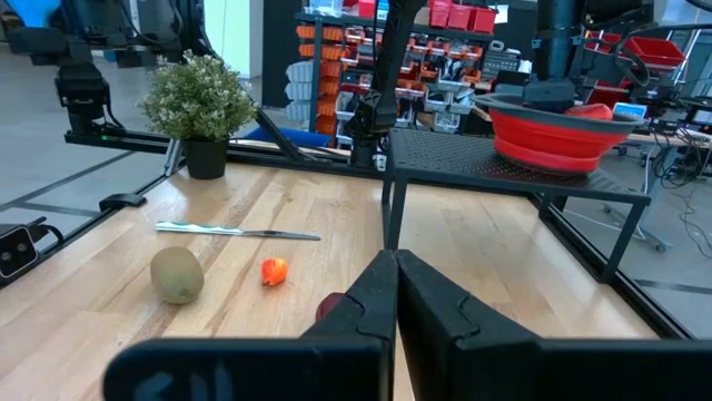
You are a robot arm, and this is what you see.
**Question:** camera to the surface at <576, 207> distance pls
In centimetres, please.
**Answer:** 305.1 centimeters

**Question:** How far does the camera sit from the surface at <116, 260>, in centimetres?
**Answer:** 43.0 centimeters

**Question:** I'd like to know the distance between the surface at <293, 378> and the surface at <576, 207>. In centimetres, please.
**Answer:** 355.6 centimeters

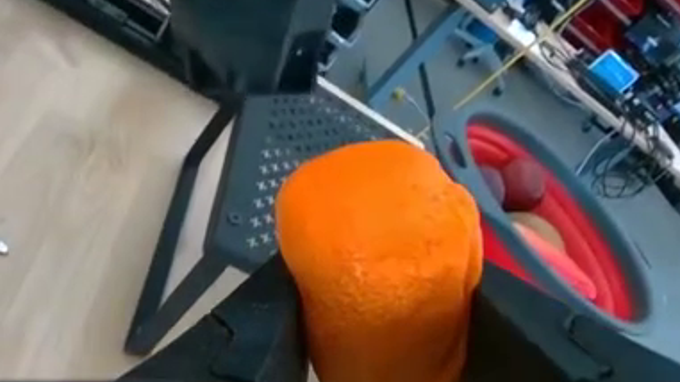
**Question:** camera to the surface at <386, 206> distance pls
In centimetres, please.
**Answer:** 8.3 centimeters

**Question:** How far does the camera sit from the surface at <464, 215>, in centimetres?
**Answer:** 8.5 centimeters

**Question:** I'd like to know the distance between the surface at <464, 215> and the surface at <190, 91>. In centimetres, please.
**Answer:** 55.4 centimeters

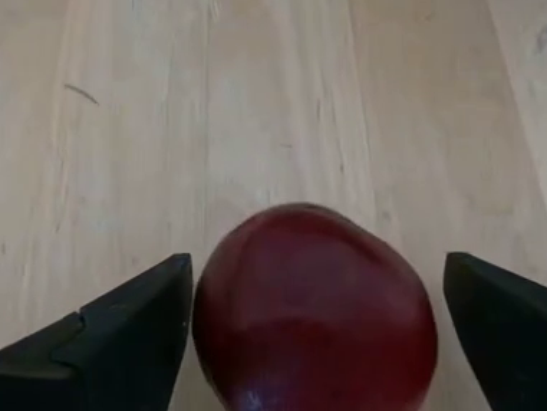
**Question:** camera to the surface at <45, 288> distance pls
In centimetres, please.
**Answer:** 11.8 centimeters

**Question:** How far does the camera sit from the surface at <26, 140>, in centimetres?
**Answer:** 13.4 centimeters

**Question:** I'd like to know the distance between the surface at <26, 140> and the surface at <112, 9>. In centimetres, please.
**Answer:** 5.3 centimeters

